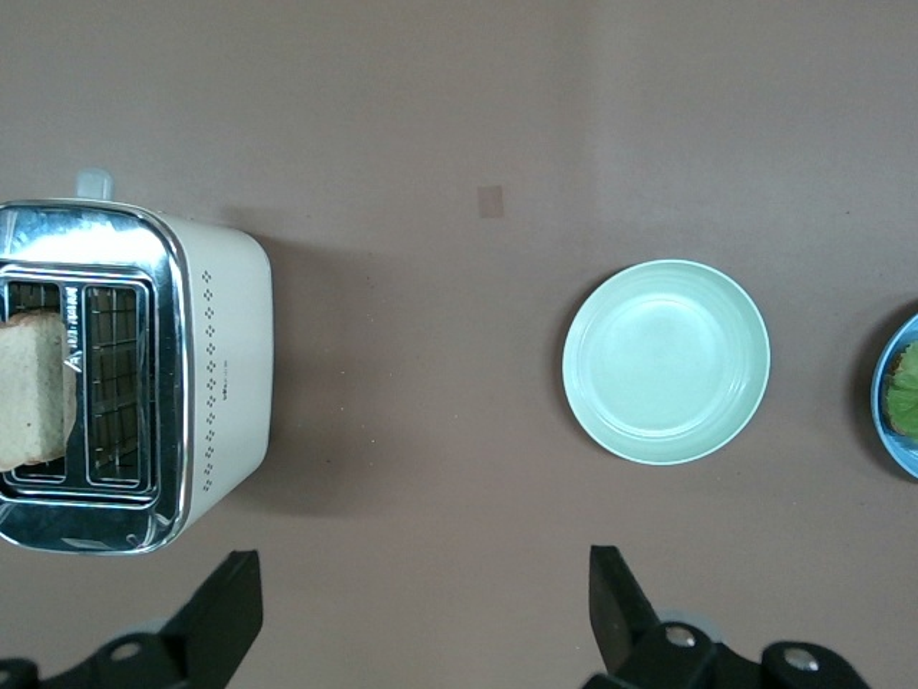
If a person looks straight into the lens, is the bread slice at (33, 391) on their right side relative to the toaster at (215, 382)?
yes
In a horizontally flipped copy of this photo, which side would the bread slice at (33, 391) be on compared with the toaster at (215, 382), right or left?
right
